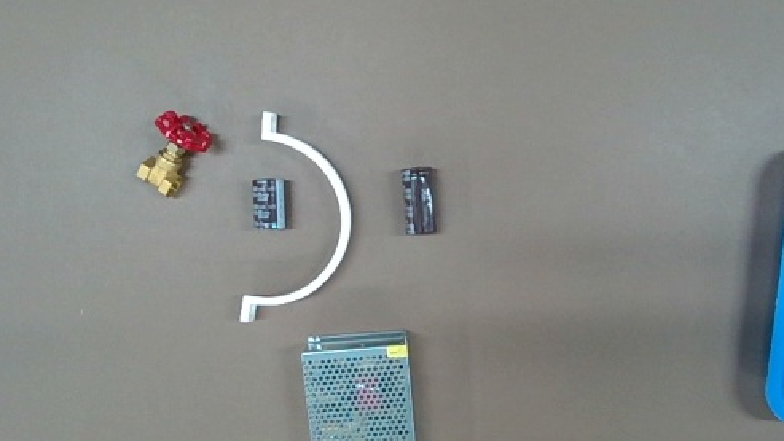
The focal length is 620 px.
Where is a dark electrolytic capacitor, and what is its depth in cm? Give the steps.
Pixel: (418, 180)
Opposite edges: (416, 167), (422, 233)
Size in pixels = √((422 - 416)² + (233 - 167)²) = 66 px
Physical size ≈ 6.2 cm
Depth = focal length · physical size / size in pixels = 620 · 6.2 / 66 = 58.2 cm
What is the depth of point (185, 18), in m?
0.578
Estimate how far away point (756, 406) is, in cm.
61.2
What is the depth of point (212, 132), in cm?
59.0
